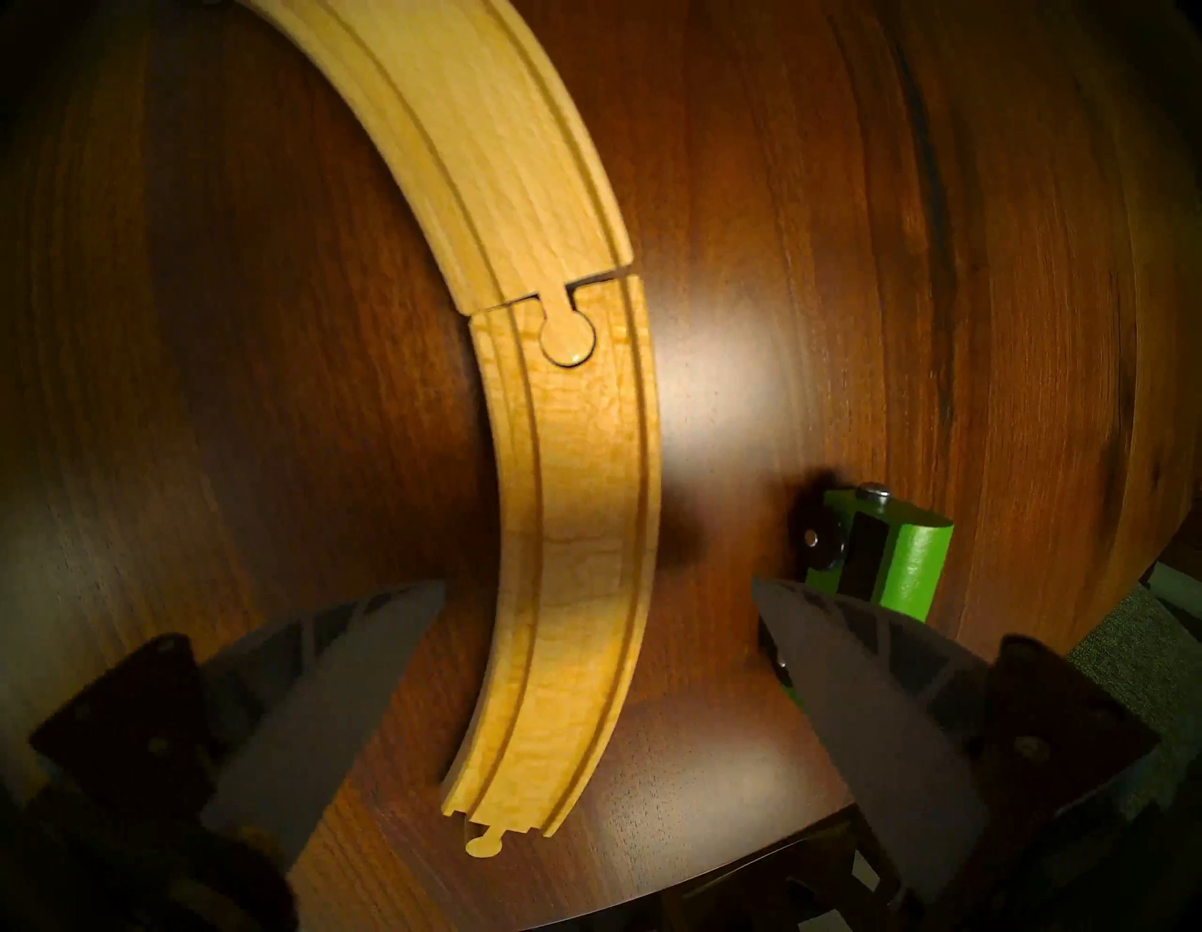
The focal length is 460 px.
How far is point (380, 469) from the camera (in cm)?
10.8
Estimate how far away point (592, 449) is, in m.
0.107
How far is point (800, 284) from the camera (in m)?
0.123
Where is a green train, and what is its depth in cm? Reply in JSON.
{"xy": [891, 553], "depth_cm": 10.9}
